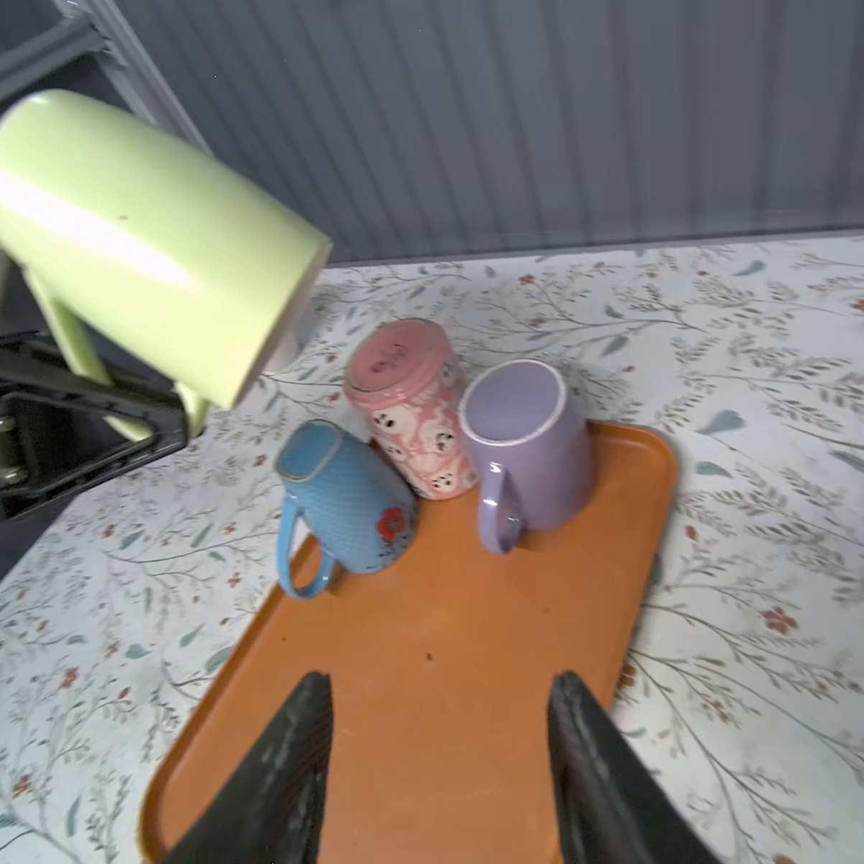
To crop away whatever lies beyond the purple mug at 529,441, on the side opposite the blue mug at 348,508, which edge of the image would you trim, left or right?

right

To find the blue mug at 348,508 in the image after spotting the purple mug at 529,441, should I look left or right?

left

